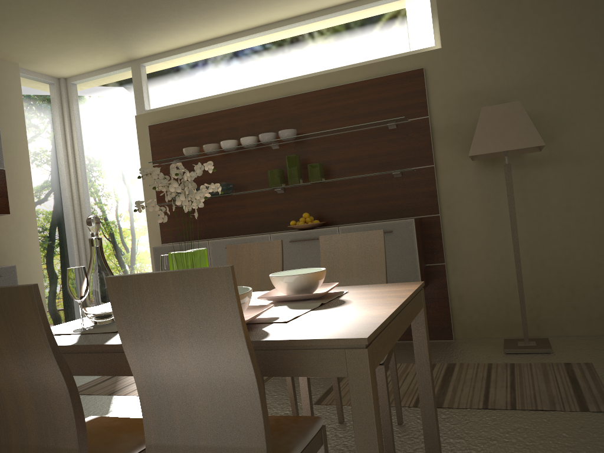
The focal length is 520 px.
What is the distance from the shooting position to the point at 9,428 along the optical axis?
1525 mm

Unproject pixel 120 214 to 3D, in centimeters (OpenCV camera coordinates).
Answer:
(-197, -12, 567)

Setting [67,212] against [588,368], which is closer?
[588,368]

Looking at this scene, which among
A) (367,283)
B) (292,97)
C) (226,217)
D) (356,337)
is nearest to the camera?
(356,337)

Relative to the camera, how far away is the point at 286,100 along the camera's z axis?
4741 millimetres

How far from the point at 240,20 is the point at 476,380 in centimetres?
361

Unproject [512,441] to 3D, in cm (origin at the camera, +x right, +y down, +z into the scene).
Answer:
(96, 98, 239)

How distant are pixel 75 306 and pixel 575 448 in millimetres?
5040

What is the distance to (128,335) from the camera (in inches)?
53.0

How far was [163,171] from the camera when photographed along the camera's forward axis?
207 inches

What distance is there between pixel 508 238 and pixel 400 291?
2469 mm

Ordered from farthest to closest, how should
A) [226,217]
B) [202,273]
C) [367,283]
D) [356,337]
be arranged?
[226,217]
[367,283]
[356,337]
[202,273]

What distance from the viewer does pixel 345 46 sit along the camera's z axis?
4.68 m

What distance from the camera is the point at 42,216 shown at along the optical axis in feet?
17.8

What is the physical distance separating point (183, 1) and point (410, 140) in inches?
85.5

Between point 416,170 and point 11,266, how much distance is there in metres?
3.56

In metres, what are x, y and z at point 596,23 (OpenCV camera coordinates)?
(2.17, -1.50, 3.87)

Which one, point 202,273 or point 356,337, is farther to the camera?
point 356,337

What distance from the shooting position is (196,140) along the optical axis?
201 inches

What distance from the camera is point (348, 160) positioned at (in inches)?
179

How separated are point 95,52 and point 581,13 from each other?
4310mm

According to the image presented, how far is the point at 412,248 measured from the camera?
159 inches

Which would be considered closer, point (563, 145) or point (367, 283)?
point (367, 283)
